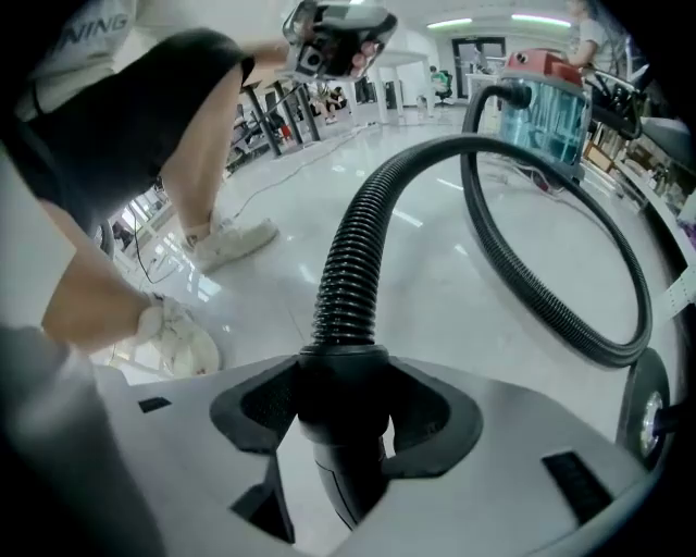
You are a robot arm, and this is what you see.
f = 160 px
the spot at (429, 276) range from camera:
24.4 centimetres
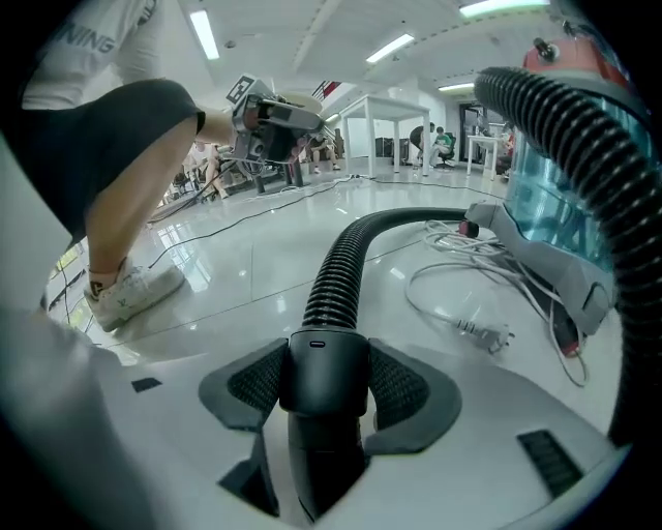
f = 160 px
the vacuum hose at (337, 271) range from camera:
11.7 centimetres
